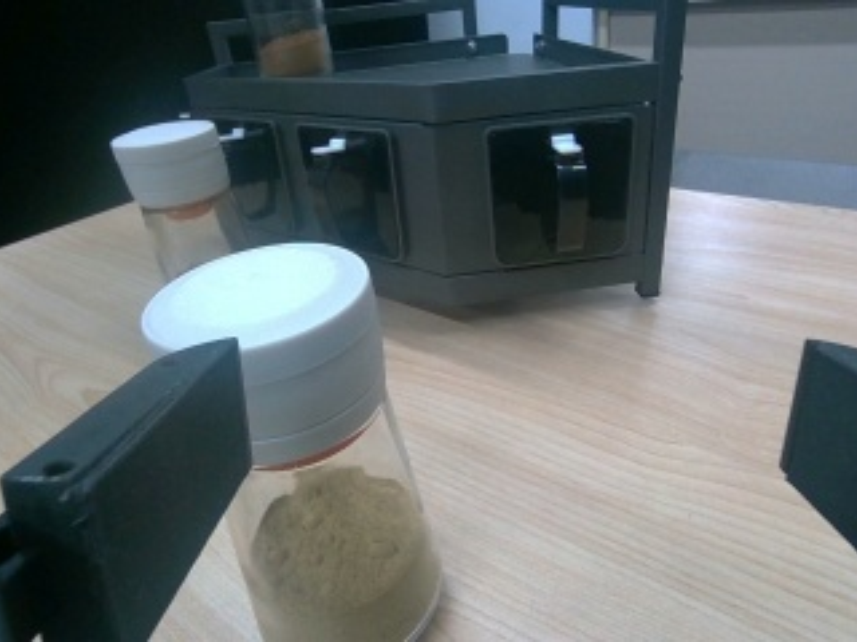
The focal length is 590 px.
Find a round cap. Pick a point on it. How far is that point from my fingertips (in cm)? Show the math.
Where the fingertips would meet: at (507, 356), depth ~ 11.2 cm
Round cap: at (170, 153), depth ~ 32.5 cm
Forward = object depth - fingertip depth = 32.5 - 11.2 = 21.3 cm
Right of the fingertips ~ -17.2 cm
Down from the fingertips ~ -10.1 cm
Distance = sqrt(forward**2 + right**2 + down**2) = sqrt(21.3**2 + (-17.2)**2 + (-10.1)**2) = 29.2 cm
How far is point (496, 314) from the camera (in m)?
0.400
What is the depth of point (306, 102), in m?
0.376
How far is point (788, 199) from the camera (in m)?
1.195
